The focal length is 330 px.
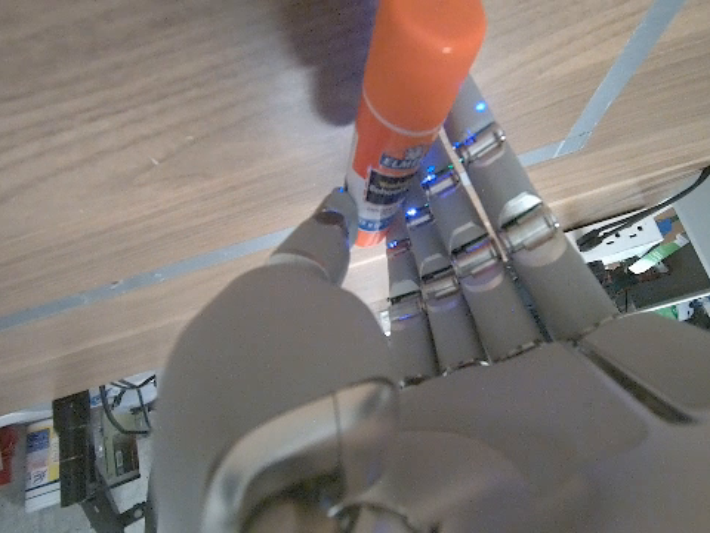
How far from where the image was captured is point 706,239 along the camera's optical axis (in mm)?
1014

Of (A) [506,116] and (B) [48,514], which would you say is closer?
(A) [506,116]

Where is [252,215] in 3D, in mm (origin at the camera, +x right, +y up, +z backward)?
(-62, 28, -212)

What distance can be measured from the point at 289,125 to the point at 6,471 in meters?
1.18

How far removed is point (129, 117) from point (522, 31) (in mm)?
159

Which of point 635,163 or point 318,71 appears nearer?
point 318,71

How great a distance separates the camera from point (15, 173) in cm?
14.9

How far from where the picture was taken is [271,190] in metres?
0.19

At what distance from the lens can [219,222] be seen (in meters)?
0.21

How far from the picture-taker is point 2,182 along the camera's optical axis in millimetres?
152

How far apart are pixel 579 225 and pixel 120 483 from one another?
4.196 feet

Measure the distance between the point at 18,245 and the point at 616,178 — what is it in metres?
0.44

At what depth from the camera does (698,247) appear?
101.7 cm

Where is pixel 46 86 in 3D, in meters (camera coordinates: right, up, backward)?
(-0.099, 0.053, -0.121)

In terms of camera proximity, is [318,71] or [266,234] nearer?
[318,71]

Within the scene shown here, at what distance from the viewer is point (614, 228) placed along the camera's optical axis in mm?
342

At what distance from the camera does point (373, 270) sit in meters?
0.36
